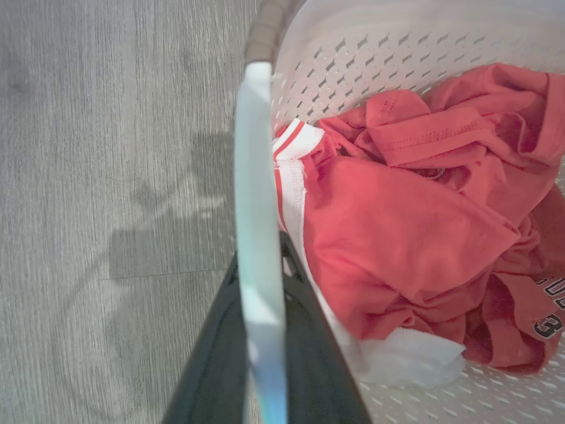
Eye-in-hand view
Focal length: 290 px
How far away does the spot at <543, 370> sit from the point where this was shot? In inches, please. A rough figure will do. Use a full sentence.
The camera is separated from the spot at <543, 370> by 7 inches.
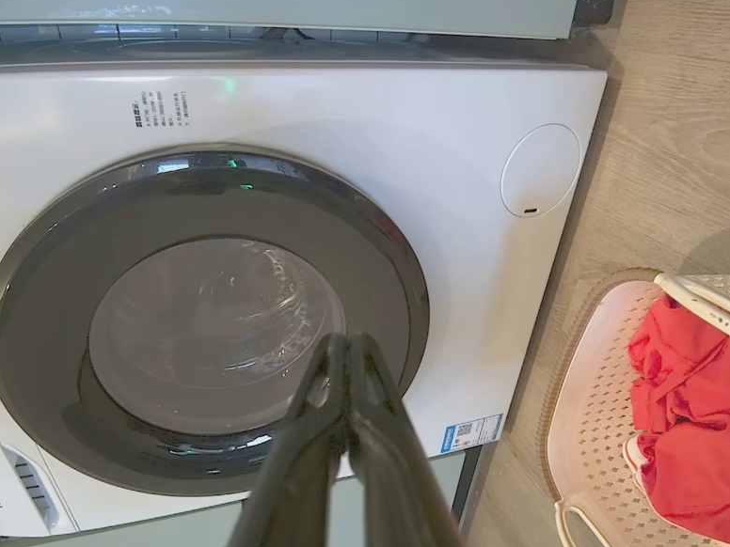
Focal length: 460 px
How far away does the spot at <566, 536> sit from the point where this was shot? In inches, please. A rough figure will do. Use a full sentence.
The camera is separated from the spot at <566, 536> by 19 inches.
